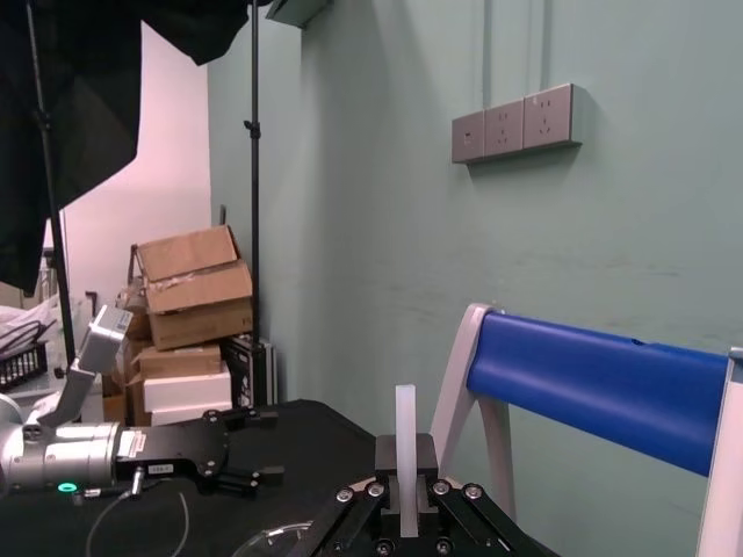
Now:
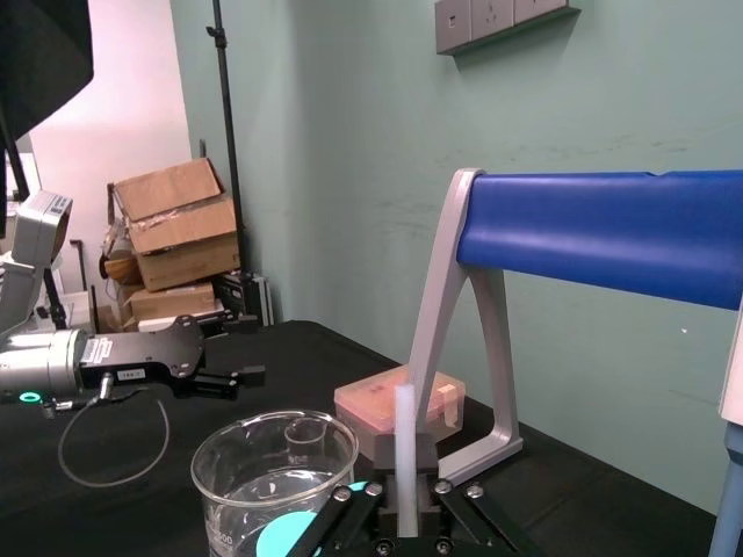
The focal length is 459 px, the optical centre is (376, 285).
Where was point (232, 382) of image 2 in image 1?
[254, 483]
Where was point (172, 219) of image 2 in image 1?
[188, 282]
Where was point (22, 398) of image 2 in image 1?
[60, 488]
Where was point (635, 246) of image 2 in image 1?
[623, 404]
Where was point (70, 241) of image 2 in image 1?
[85, 293]
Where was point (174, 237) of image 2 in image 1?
[189, 299]
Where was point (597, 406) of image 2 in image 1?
[596, 510]
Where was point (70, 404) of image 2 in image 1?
[98, 491]
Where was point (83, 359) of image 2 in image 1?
[119, 452]
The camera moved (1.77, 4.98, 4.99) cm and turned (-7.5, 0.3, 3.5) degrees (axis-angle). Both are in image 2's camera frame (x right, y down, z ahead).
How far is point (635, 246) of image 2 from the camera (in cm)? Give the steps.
In image 1: (623, 404)
Lens distortion: small
Without the rotation = (623, 404) rotated by (7.5, -0.3, -3.5) degrees = (619, 327)
Disparity in y = 327 - 246 = 81 px
Pixels from centre = 327 - 285 = 42 px
Depth = (focal length * move down - pixels from centre * move ahead) / disparity = (459 * 4.98 - 42 * 4.99) / 81 = (2285.82 - 209.58) / 81 = 2076.24 / 81 = 25.6 cm
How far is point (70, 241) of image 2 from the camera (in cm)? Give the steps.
In image 1: (85, 293)
Lens distortion: small
Without the rotation = (85, 293) rotated by (7.5, -0.3, -3.5) degrees = (80, 251)
Disparity in x = 80 - 70 = 10 px
Pixels from centre = 80 - 376 = -296 px
Depth = (focal length * move right - pixels from centre * move ahead) / disparity = (459 * 1.77 - (-296) * 4.99) / 10 = (812.43 - (-1477.04)) / 10 = 2289.47 / 10 = 228.9 cm
